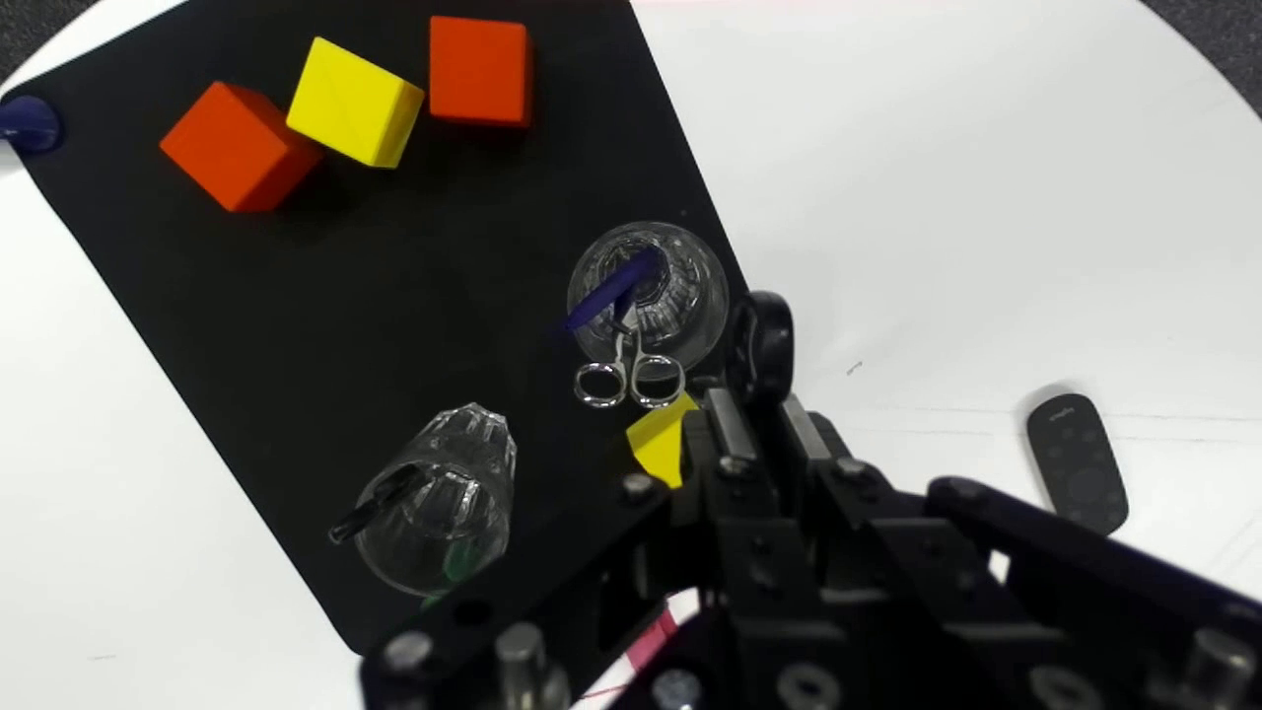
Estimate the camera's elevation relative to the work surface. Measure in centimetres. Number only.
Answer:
44.0
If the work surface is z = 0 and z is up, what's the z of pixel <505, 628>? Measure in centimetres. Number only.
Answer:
36.4
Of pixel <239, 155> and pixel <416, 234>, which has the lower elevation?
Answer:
pixel <416, 234>
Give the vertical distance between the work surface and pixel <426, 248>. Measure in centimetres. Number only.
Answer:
0.0
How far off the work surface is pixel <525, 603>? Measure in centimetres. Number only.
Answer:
36.0
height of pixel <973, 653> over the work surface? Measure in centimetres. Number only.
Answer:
37.7
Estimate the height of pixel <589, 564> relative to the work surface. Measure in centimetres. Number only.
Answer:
35.0
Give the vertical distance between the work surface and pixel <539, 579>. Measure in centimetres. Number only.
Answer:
35.4
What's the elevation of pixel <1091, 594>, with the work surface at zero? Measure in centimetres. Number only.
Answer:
35.5
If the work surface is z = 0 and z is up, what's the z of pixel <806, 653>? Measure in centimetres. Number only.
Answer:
37.6
